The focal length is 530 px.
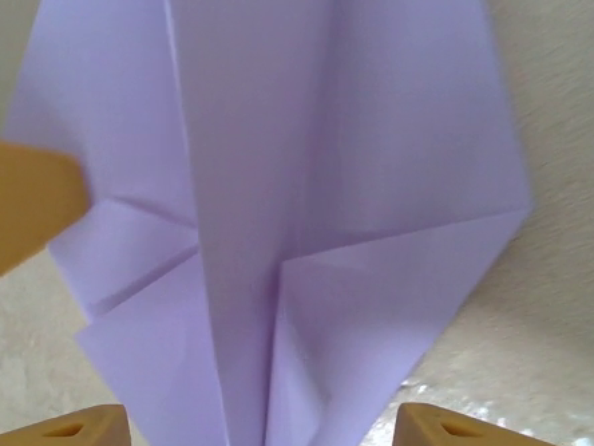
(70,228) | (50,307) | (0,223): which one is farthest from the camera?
(50,307)

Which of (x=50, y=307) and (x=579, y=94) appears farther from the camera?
(x=50, y=307)

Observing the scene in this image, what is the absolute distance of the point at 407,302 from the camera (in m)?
0.13

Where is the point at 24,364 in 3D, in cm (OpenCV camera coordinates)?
(-10.2, 5.3, 18.9)

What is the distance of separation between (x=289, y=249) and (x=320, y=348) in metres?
0.03

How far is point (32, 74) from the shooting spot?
0.13m

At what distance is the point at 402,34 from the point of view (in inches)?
4.83

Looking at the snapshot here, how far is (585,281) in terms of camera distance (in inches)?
4.51

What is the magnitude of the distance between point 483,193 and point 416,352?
0.132ft

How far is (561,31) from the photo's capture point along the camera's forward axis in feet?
0.37

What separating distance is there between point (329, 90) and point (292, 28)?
0.055 ft

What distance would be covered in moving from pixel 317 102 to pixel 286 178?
0.064 feet

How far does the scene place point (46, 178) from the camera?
0.382 feet

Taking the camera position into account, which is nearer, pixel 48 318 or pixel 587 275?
pixel 587 275

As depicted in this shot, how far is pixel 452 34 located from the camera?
0.12 m

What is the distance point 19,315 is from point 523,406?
0.553 feet

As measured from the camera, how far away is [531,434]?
0.397 feet

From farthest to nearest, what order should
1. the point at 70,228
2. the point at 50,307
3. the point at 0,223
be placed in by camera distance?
1. the point at 50,307
2. the point at 70,228
3. the point at 0,223

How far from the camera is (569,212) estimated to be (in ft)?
0.38

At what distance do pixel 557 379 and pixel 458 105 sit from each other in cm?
6.4

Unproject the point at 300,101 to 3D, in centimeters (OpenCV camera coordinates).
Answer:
(0.1, -2.9, 12.6)

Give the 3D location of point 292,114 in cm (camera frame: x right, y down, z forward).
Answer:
(-0.1, -2.6, 12.6)
